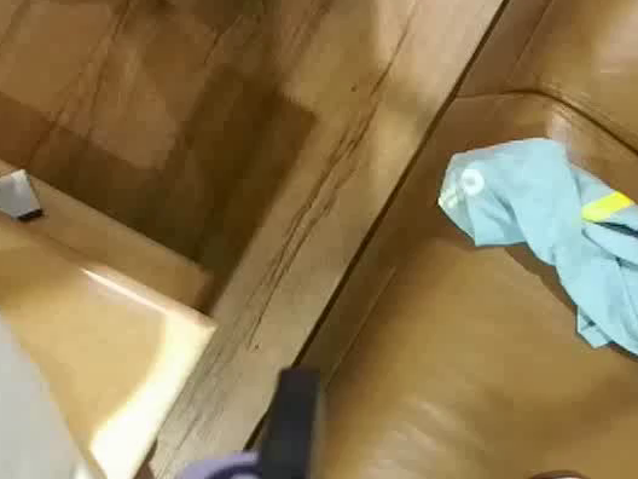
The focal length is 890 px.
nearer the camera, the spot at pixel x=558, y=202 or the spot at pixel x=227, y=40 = spot at pixel x=558, y=202
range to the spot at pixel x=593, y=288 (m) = 0.87
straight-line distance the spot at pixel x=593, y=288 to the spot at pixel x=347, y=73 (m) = 0.57
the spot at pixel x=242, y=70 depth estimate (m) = 1.28
